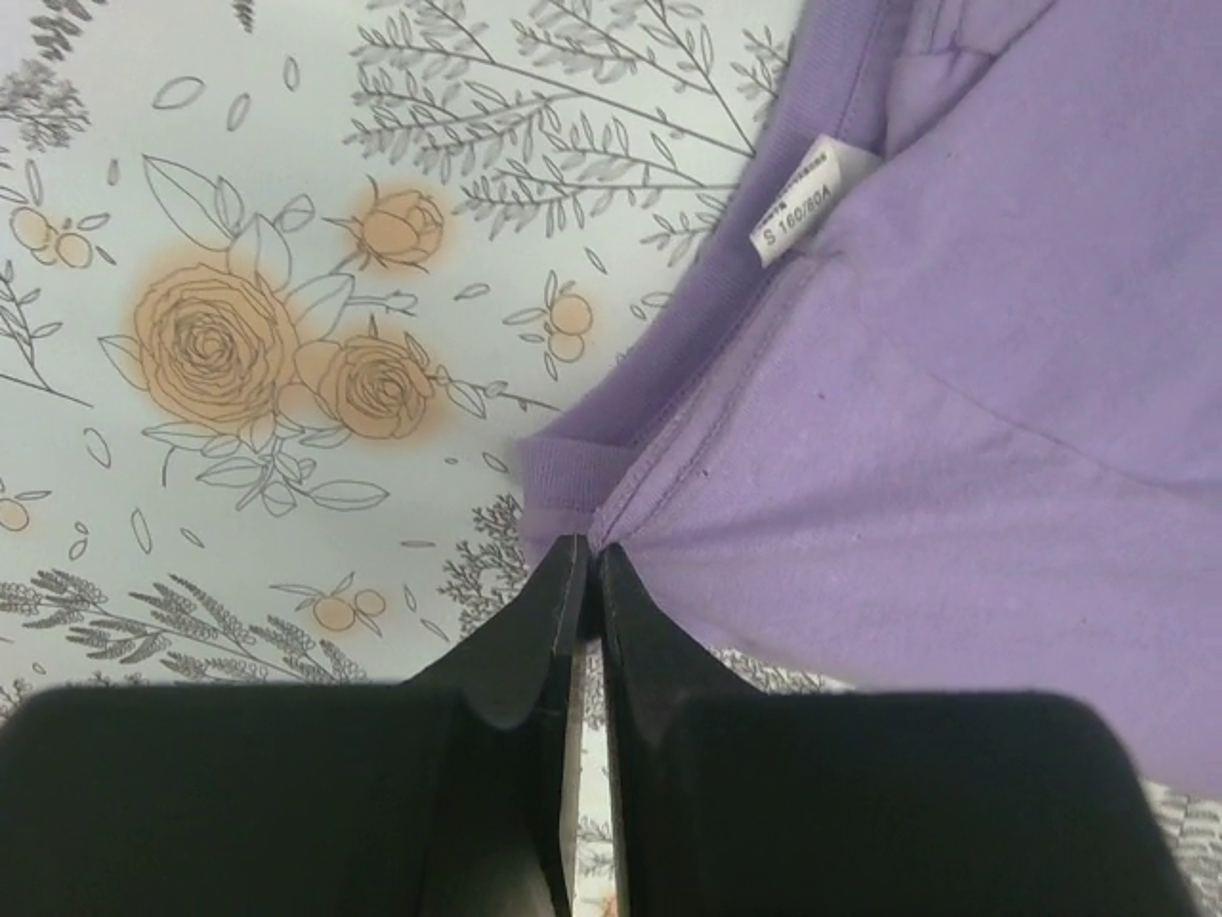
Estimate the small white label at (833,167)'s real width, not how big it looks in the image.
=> 12 mm
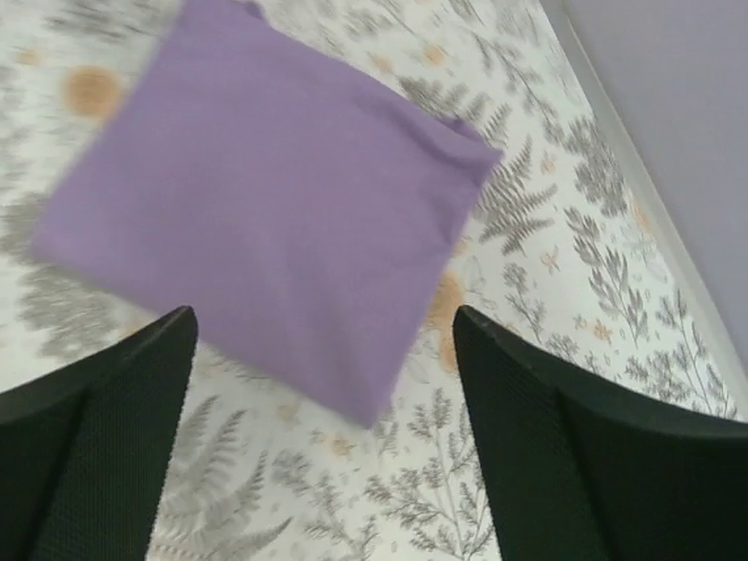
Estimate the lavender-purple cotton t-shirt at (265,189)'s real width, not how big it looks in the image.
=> 255 mm
